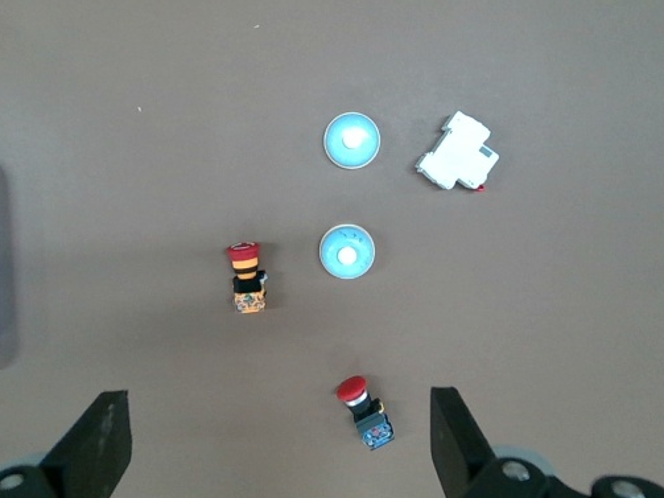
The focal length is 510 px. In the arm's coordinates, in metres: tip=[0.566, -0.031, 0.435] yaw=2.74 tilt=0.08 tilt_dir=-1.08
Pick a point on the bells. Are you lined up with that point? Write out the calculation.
Bells: pixel (346, 251)
Spot straight below the gripper: (325, 240)
Error right in the image ≈ 0.024 m
Error up in the image ≈ -0.010 m
Image right, in the arm's axes = (cos(yaw), sin(yaw)) = (cos(2.74), sin(2.74)) = (-0.920, 0.391)
Image up, in the arm's axes = (-sin(yaw), cos(yaw)) = (-0.391, -0.920)
Move = error right × image right + error up × image up = 0.024 × (-0.920, 0.391) + (-0.010) × (-0.391, -0.920) = (-0.018, 0.019) m
New position = tip + move = (0.566, -0.031) + (-0.018, 0.019) = (0.548, -0.012) m
Distance to move = √((-0.018)² + 0.019²) = 0.026 m
Lined up (within 0.02 m)? 0.026 ≥ 0.02, so no
